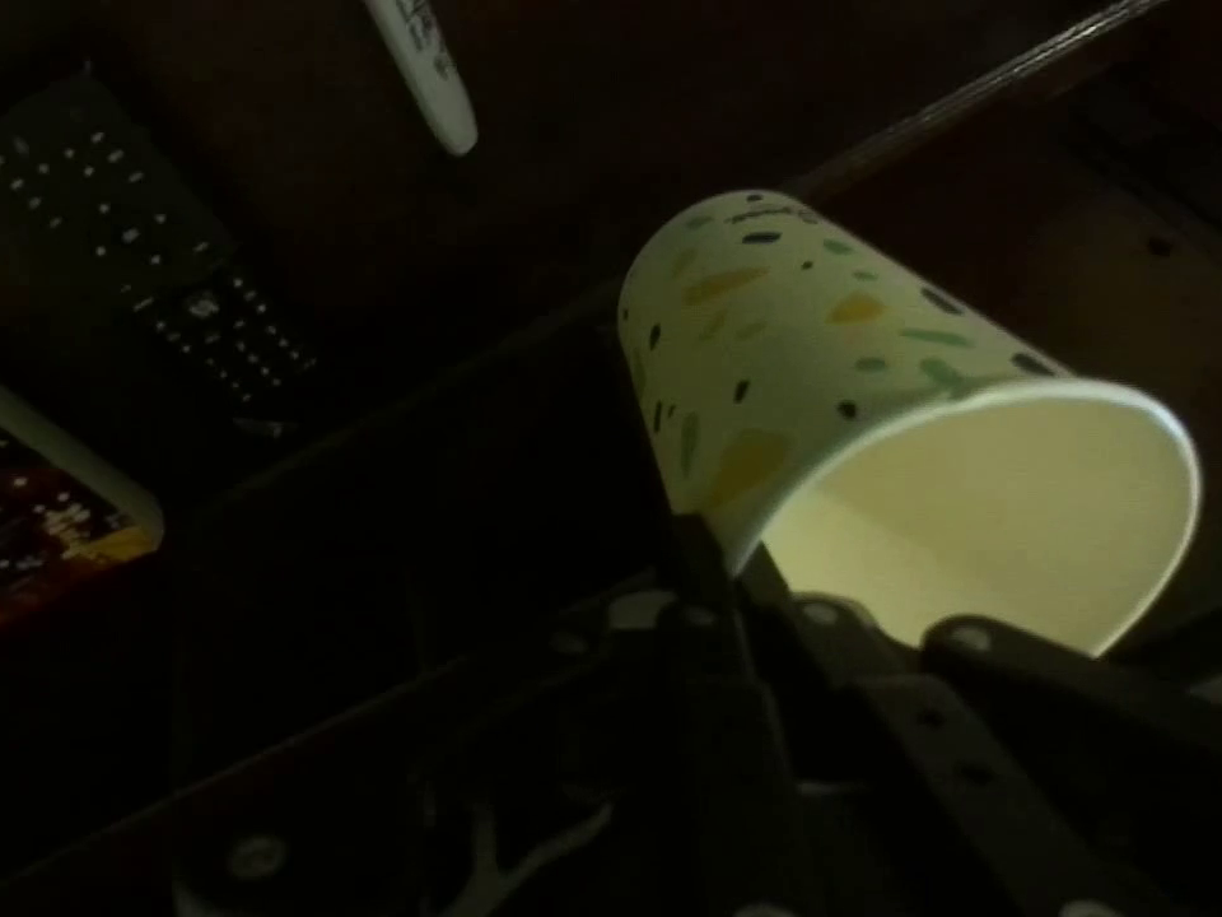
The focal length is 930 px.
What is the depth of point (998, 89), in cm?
38.6
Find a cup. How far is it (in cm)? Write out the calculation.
Location: (954, 482)
Edge pixels: (620, 307), (1152, 601)
Span in pixels = √((1152 − 620)² + (601 − 307)²) = 608 px
Physical span ≈ 12.7 cm
Depth = focal length × physical span / span in pixels = 930 × 12.7 / 608 = 19.4 cm
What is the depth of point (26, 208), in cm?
30.0
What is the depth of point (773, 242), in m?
0.200
